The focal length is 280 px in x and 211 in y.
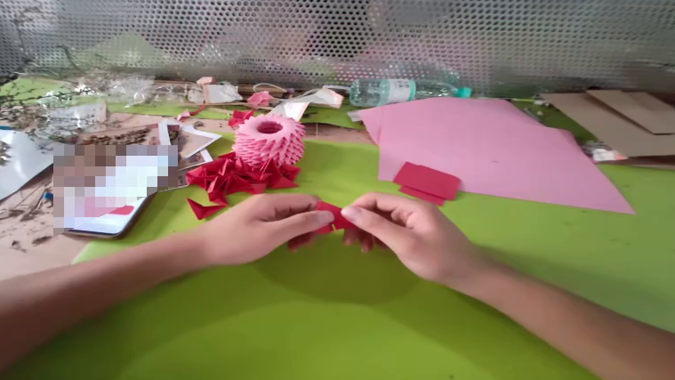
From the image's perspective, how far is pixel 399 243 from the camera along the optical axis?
0.769ft

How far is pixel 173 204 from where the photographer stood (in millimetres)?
308

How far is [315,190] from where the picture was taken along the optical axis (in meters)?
0.357

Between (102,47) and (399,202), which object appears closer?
(399,202)

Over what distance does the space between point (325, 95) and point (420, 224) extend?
403 mm

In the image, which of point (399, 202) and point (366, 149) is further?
point (366, 149)

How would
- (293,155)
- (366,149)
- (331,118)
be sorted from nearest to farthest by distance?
(293,155) → (366,149) → (331,118)

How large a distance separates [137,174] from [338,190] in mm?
248

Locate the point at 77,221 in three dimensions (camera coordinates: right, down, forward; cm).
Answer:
(-27.1, 4.5, 25.6)

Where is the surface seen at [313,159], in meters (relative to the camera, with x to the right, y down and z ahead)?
(-0.035, -0.058, 0.399)

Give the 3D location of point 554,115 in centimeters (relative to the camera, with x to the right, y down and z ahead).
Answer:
(38.5, -18.2, 57.8)

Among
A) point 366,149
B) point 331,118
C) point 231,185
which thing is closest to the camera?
point 231,185

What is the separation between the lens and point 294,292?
10.01 inches

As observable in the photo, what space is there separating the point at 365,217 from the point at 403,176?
0.172 m

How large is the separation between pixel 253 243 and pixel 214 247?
0.030 metres

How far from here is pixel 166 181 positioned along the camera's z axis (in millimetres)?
328

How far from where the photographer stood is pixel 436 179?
0.400m

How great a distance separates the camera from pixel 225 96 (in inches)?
18.95

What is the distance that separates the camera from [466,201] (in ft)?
1.247

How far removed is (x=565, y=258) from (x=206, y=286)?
35.6 centimetres

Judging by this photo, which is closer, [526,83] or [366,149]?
[366,149]

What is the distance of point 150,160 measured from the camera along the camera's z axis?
0.315 m

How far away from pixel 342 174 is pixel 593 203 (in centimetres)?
30.7
